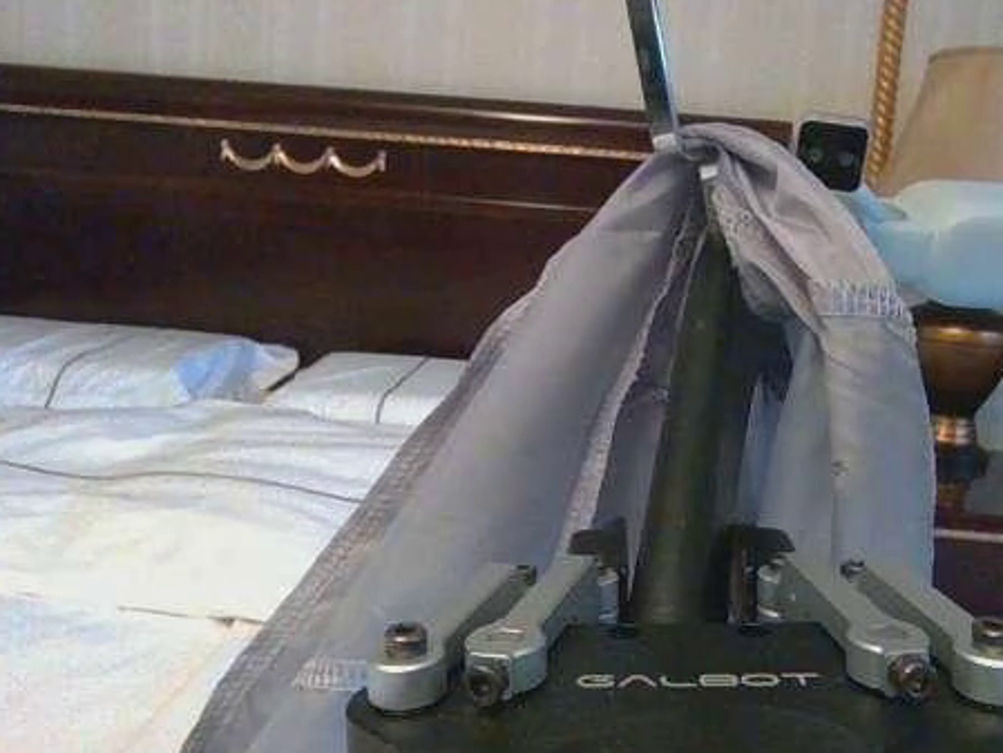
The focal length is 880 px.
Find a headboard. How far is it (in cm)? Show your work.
Location: (316, 220)
Edges: (257, 337), (276, 85)
Size in pixels = sqrt((276 - 257)^2 + (337 - 85)^2) = 253 px
True size ≈ 51.6 cm
Distance from the camera = focal length * true size / size in pixels = 880 * 51.6 / 253 = 179.5 cm
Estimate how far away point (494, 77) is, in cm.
180.0
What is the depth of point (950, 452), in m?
1.59
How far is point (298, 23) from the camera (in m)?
1.80
